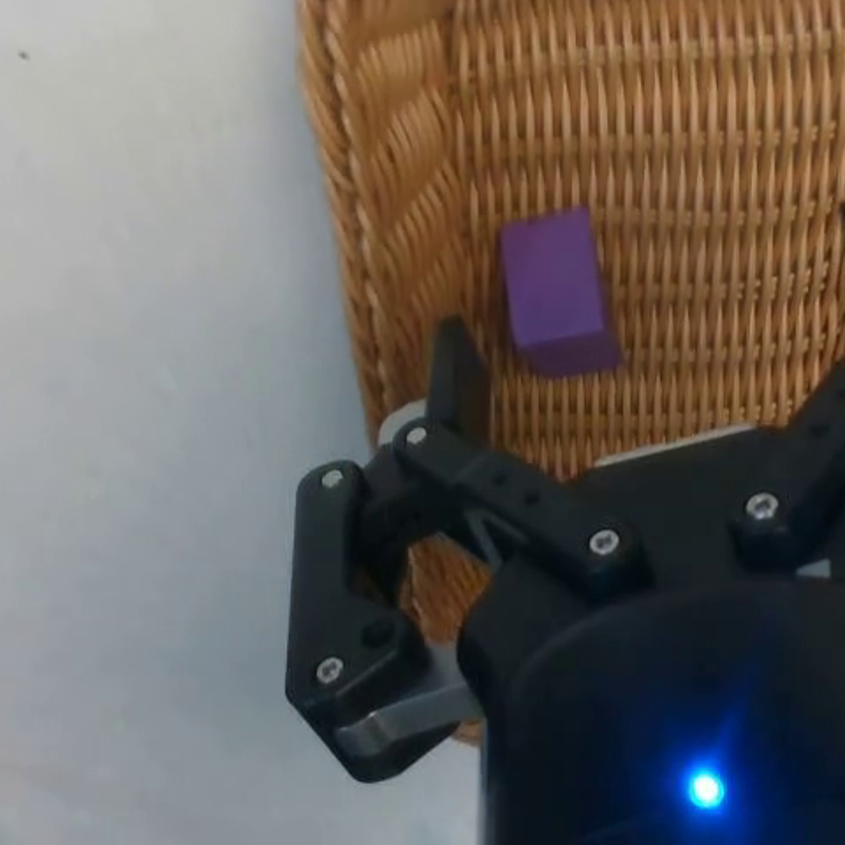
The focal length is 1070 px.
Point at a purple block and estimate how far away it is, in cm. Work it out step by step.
Location: (562, 333)
Edge pixels: (538, 218), (573, 373)
Size in the image = sqrt((573 - 538)^2 + (373 - 218)^2) = 159 px
Real size ≈ 5.5 cm
Distance from the camera = focal length * real size / size in the image = 1070 * 5.5 / 159 = 37.0 cm
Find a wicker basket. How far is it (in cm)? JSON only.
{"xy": [712, 127], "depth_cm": 32.8}
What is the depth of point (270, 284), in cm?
38.2
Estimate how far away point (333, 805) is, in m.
0.545
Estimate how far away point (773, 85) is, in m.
0.322
